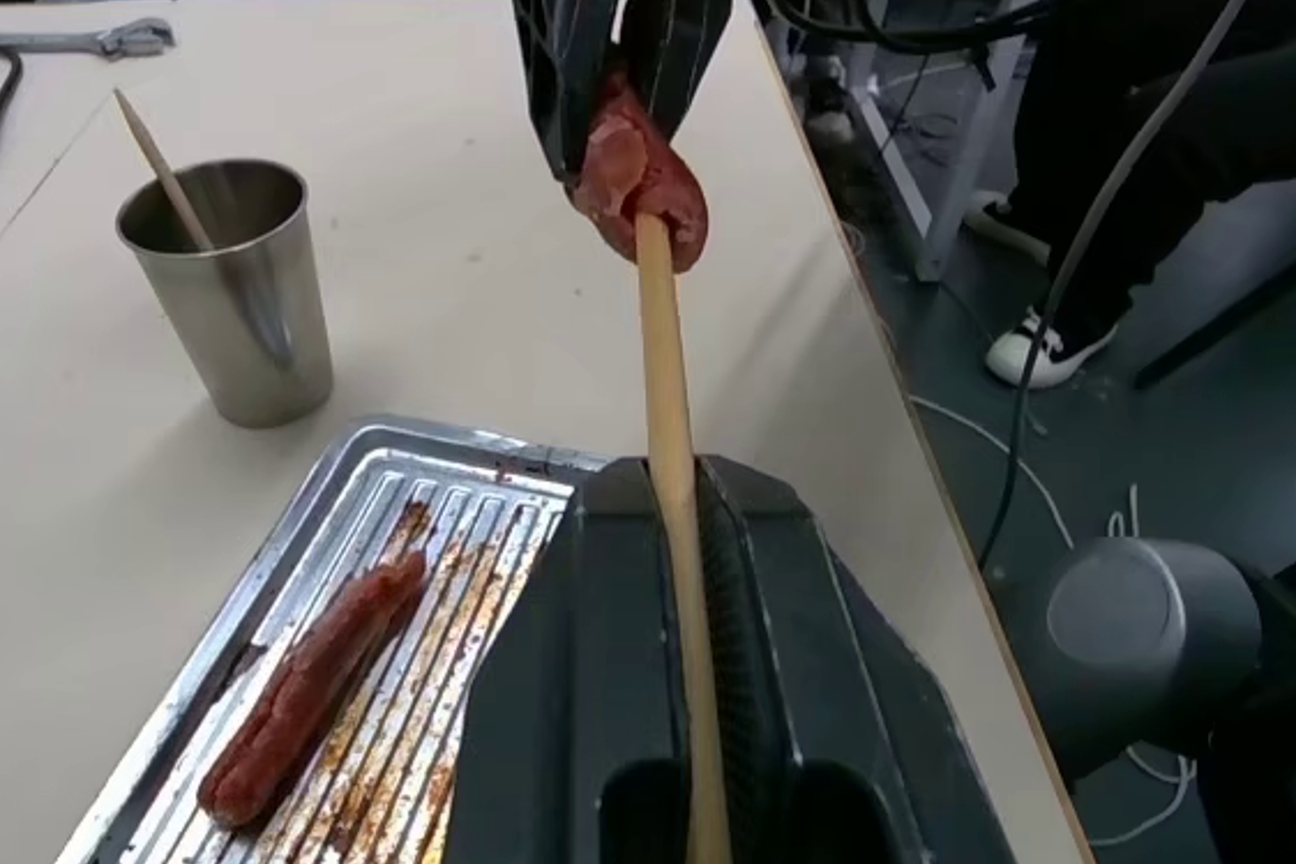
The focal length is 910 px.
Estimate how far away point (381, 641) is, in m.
0.28
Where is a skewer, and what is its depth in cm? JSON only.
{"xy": [658, 367], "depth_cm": 10.8}
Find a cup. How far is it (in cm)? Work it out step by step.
Pixel: (240, 289)
Endpoints: (189, 169), (320, 405)
Apparent size = sqrt((320 - 189)**2 + (405 - 169)**2) = 270 px
Real size ~ 9.8 cm
Distance from the camera = focal length * real size / apparent size = 910 * 9.8 / 270 = 33.0 cm
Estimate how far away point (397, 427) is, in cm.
34.4
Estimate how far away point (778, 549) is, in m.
0.07
